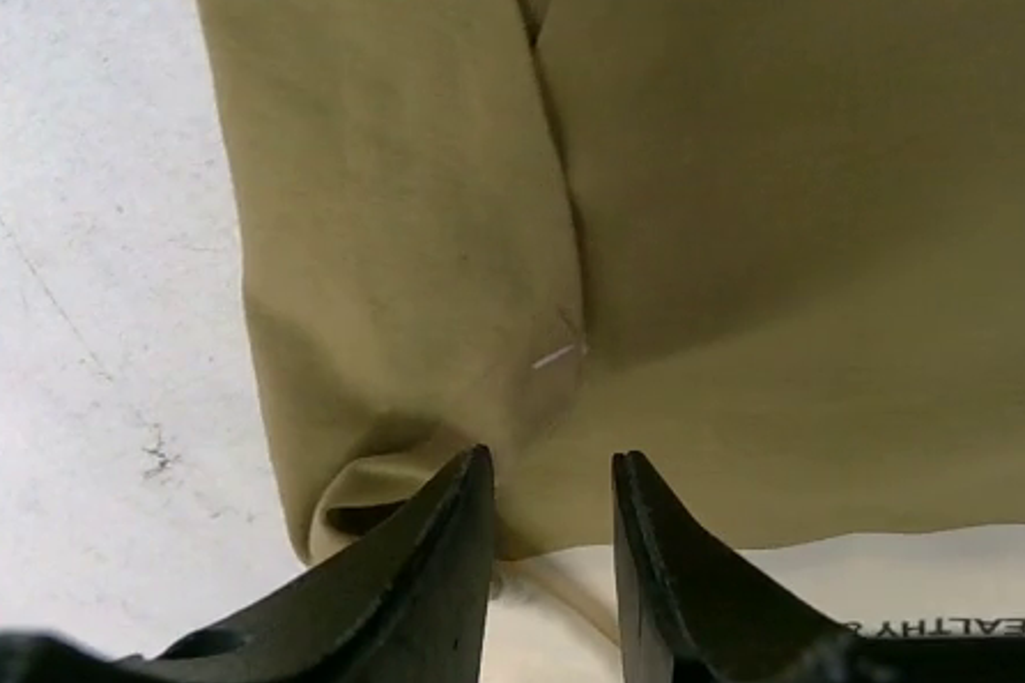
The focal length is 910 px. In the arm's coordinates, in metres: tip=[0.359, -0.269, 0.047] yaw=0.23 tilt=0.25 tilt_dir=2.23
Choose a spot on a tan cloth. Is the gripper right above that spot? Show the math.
Tan cloth: pixel (904, 120)
Going straight down, the gripper lands at: (576, 369)
Error right in the picture ≈ 0.050 m
Error up in the picture ≈ 0.051 m
Picture right, in the arm's axes = (cos(yaw), sin(yaw)) = (cos(0.23), sin(0.23)) = (0.974, 0.228)
Picture up, in the arm's axes = (-sin(yaw), cos(yaw)) = (-0.228, 0.974)
Move = error right * picture right + error up * picture up = 0.050 * (0.974, 0.228) + 0.051 * (-0.228, 0.974) = (0.037, 0.061) m
Target = tip + move = (0.359, -0.269) + (0.037, 0.061) = (0.396, -0.208) m
Length of the move = sqrt(0.037^2 + 0.061^2) = 0.071 m
Lined up (within 0.02 m)? 0.071 >= 0.02, so no
